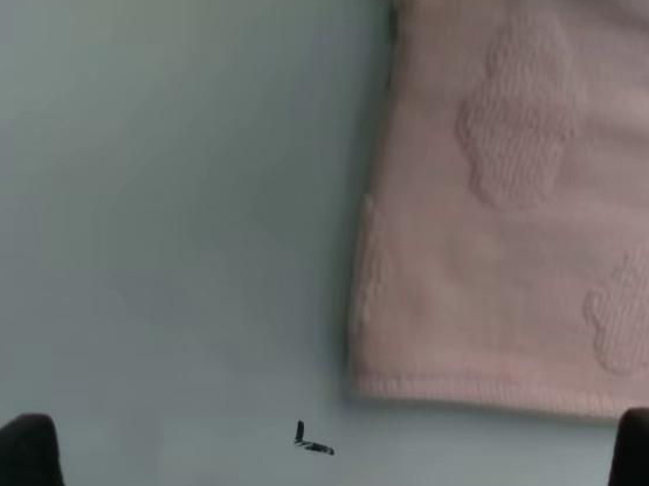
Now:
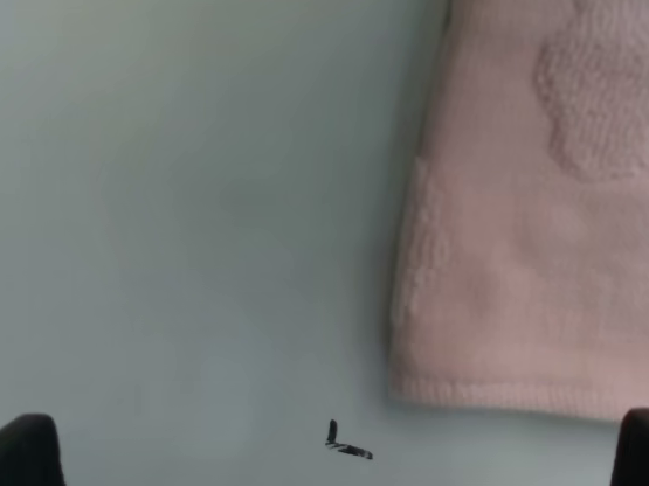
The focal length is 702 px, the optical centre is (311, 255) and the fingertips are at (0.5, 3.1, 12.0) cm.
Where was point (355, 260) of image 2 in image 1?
[317, 280]
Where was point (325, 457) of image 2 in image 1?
[294, 454]
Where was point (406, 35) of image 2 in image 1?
[356, 98]
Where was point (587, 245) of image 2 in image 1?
[503, 264]
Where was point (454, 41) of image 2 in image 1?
[393, 101]
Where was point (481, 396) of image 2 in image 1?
[421, 389]
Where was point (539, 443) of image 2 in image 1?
[471, 430]
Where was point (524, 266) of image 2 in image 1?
[453, 282]
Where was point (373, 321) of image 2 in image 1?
[333, 332]
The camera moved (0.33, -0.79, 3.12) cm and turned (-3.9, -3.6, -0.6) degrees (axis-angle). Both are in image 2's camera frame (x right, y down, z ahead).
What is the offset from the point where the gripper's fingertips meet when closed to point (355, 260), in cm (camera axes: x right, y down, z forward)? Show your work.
Same point in image 1: (317, 280)
Lens distortion: small
Corrected for the turn = (317, 280) rotated by (3.9, 3.6, 0.6) degrees = (361, 232)
Shift in y = 232 − 260 = -28 px
Pixels from centre = 232 − 255 = -23 px
Depth = (focal length × move down − pixels from centre × move ahead) / shift = (702 × (-0.79) − (-23) × 3.12) / (-28) = (-554.58 − (-71.76)) / (-28) = -482.82 / (-28) = 17.2 cm
Right of the camera = (x − centre x) × depth / focal length = (355 − 311) × 17.2 / 702 = 1.1 cm
Down from the camera = (y − centre y) × depth / focal length = (260 − 255) × 17.2 / 702 = 0.1 cm
Offset = (right, down, depth) − fingertips = (1.1, 0.1, 17.2) − (0.5, 3.1, 12.0) = (0.6, -3.0, 5.2) cm
If I closed now, would that point be between the fingertips? no
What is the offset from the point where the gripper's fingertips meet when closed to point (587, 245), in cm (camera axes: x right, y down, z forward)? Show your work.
Same point in image 1: (503, 264)
Lens distortion: small
Corrected for the turn = (503, 264) rotated by (3.9, 3.6, 0.6) degrees = (552, 218)
Shift in x = 552 − 587 = -35 px
Pixels from centre = 552 − 311 = 241 px
Depth = (focal length × move right − pixels from centre × move ahead) / shift = (702 × 0.33 − 241 × 3.12) / (-35) = (231.66 − 751.92) / (-35) = -520.26 / (-35) = 14.9 cm
Right of the camera = (x − centre x) × depth / focal length = (587 − 311) × 14.9 / 702 = 5.9 cm
Down from the camera = (y − centre y) × depth / focal length = (245 − 255) × 14.9 / 702 = -0.2 cm
Offset = (right, down, depth) − fingertips = (5.9, -0.2, 14.9) − (0.5, 3.1, 12.0) = (5.4, -3.3, 2.9) cm
If I closed now, would that point be between the fingertips? no
